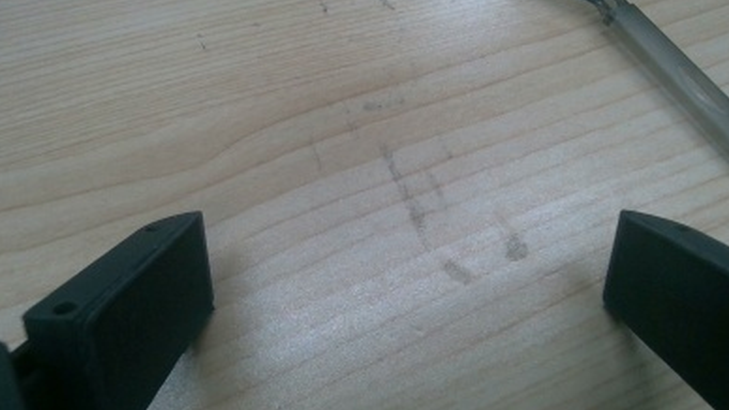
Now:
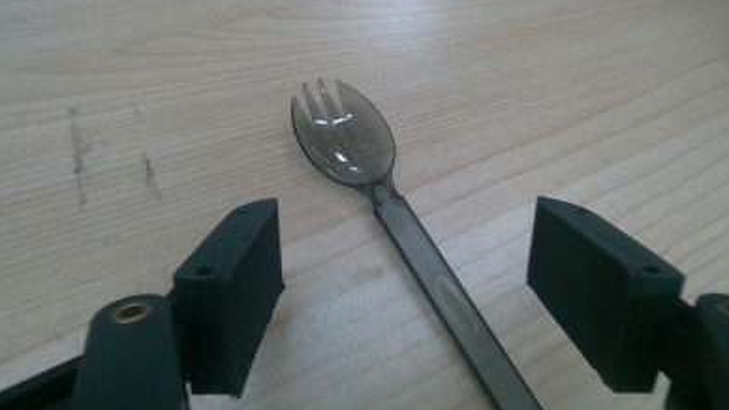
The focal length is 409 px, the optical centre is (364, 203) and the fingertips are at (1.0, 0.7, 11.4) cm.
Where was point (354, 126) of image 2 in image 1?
out of view
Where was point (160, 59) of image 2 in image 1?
out of view
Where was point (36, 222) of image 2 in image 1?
[289, 23]
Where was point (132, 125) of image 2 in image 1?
out of view
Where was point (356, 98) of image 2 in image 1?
out of view
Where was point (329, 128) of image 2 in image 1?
out of view
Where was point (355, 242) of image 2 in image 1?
[584, 48]
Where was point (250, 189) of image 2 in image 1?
[474, 4]
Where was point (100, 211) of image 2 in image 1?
[342, 16]
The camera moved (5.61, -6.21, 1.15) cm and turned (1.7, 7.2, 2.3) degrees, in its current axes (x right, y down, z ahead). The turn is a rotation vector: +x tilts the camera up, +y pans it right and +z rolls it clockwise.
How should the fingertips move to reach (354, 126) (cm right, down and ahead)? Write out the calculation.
Same point in image 1: out of view, so can't triangulate
Depth ≈ 14.5 cm
Right of the camera = (x − centre x) × depth / focal length = (354 − 364) × 14.5 / 409 = -0.4 cm
Down from the camera = (y − centre y) × depth / focal length = (126 − 203) × 14.5 / 409 = -2.7 cm
Offset = (right, down, depth) − fingertips = (-0.4, -2.7, 14.5) − (1.0, 0.7, 11.4) = (-1.4, -3.4, 3.1) cm
Between the fingers? no
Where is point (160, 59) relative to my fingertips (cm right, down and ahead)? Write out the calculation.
Same point in image 1: out of view, so can't triangulate
Depth ≈ 16.1 cm
Right of the camera = (x − centre x) × depth / focal length = (160 − 364) × 16.1 / 409 = -8.0 cm
Down from the camera = (y − centre y) × depth / focal length = (59 − 203) × 16.1 / 409 = -5.7 cm
Offset = (right, down, depth) − fingertips = (-8.0, -5.7, 16.1) − (1.0, 0.7, 11.4) = (-9.0, -6.4, 4.7) cm
Between the fingers? no
